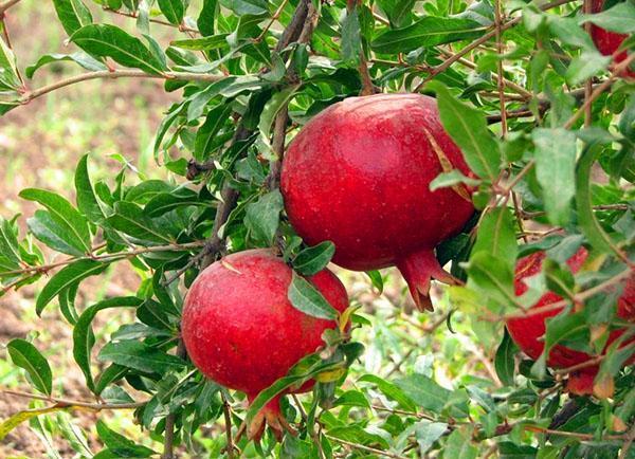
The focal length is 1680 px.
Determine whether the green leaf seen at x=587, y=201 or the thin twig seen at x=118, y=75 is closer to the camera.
green leaf
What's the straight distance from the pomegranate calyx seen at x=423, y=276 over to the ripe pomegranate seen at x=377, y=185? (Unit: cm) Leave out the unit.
5.5
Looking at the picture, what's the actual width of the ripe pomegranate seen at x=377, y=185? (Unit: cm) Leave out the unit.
9.7
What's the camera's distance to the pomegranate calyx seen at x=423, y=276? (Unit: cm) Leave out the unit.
79.9
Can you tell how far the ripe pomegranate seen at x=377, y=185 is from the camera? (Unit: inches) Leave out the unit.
30.5
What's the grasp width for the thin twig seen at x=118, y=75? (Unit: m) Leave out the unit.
0.004
